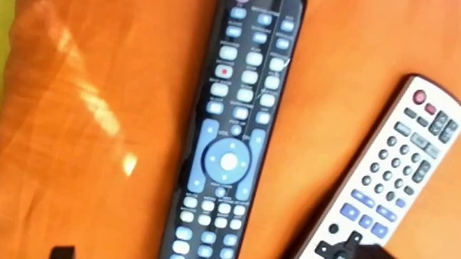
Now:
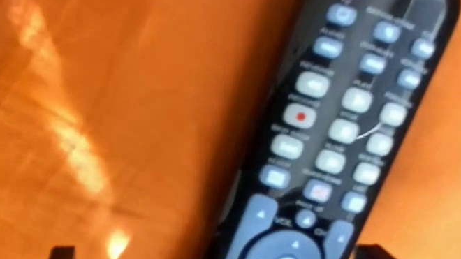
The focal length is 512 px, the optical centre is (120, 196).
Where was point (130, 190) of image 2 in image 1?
[133, 129]
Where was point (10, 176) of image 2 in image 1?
[60, 130]
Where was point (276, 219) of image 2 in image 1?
[219, 132]
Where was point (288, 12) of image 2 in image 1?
[212, 13]
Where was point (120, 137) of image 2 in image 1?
[124, 97]
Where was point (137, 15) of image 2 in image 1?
[126, 25]
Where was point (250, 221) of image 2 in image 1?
[204, 135]
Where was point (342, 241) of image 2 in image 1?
[259, 141]
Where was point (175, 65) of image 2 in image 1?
[151, 51]
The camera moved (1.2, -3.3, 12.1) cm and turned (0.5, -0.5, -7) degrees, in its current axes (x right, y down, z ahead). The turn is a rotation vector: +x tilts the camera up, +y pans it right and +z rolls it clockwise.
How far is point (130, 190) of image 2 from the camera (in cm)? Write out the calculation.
Match in image 1: (133, 129)
Lens distortion: small
Without the rotation = (133, 129) rotated by (-0.5, 0.5, 7) degrees = (145, 136)
Shift in y = 136 - 190 = -54 px
Pixels from centre = 136 - 196 = -60 px
Depth = (focal length * move down - pixels from centre * move ahead) / shift = (512 * (-3.3) - (-60) * 12.1) / (-54) = (-1689.6 - (-726)) / (-54) = -963.6 / (-54) = 17.8 cm
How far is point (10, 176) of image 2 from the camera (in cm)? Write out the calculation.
Match in image 1: (60, 130)
Lens distortion: small
Without the rotation = (60, 130) rotated by (-0.5, 0.5, 7) degrees = (73, 128)
Shift in x = 73 - 10 = 63 px
Pixels from centre = 73 - 120 = -47 px
Depth = (focal length * move right - pixels from centre * move ahead) / shift = (512 * 1.2 - (-47) * 12.1) / 63 = (614.4 - (-568.7)) / 63 = 1183.1 / 63 = 18.8 cm
